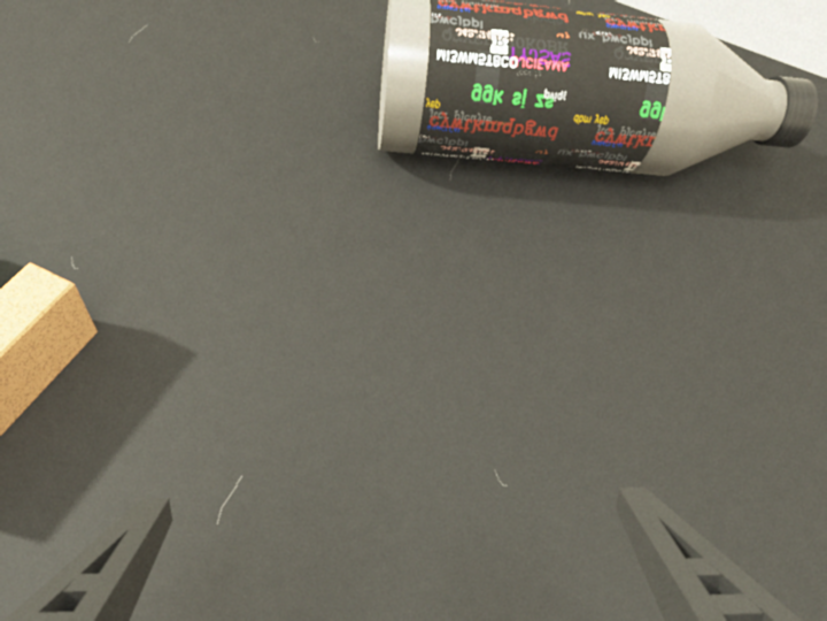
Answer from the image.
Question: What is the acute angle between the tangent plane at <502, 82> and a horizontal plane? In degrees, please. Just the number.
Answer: 53

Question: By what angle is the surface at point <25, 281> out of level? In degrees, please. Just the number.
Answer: 0

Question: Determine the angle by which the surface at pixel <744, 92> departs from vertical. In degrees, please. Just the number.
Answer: 44

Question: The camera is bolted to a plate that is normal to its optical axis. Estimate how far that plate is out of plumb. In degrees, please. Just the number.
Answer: 54

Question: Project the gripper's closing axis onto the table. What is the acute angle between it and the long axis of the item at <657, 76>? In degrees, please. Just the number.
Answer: 1

